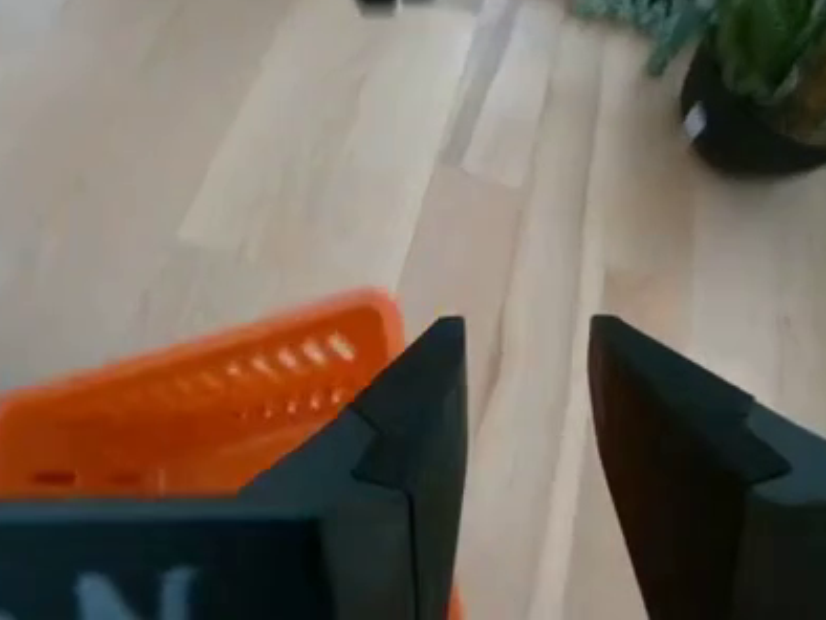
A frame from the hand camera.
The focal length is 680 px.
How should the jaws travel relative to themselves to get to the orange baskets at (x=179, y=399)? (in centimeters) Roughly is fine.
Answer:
10 centimeters to the left, then 7 centimeters down, then 8 centimeters forward
